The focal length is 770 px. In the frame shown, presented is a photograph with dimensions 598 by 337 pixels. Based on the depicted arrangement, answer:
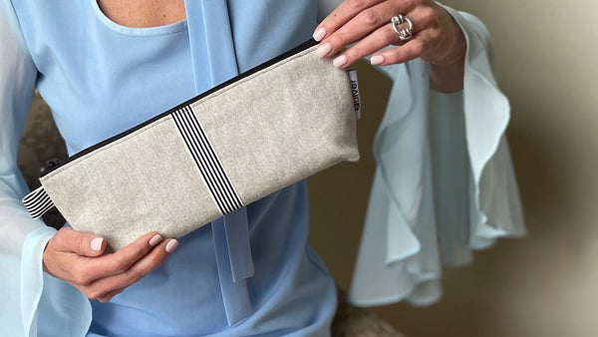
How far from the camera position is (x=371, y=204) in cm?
125

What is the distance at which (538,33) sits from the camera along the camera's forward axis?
3.89ft

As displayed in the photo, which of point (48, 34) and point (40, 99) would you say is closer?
point (48, 34)

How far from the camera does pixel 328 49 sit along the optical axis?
30.8 inches

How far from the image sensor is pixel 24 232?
0.89 m

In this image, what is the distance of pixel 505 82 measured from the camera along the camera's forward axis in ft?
4.15

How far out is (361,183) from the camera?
1523 mm

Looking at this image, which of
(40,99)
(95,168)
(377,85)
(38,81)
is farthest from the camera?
(377,85)

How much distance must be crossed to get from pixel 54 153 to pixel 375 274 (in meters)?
0.55

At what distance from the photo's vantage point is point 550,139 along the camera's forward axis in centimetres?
125

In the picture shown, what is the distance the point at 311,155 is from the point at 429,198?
1.61 feet

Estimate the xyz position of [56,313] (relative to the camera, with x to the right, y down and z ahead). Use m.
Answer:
(-0.30, 0.18, 0.96)

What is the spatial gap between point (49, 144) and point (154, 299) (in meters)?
0.36

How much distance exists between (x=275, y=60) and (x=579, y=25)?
57 centimetres

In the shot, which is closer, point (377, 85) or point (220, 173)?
point (220, 173)

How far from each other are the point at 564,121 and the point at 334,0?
467mm

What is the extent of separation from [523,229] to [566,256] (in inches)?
4.0

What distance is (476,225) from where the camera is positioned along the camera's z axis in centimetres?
125

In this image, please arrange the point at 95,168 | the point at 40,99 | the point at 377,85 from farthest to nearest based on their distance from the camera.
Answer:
the point at 377,85 → the point at 40,99 → the point at 95,168

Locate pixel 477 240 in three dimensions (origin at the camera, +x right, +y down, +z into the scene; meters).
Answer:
(0.30, 0.12, 1.27)

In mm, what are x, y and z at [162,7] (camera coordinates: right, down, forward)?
(-157, -185, 882)

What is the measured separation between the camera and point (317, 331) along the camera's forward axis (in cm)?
102

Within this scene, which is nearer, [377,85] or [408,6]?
[408,6]
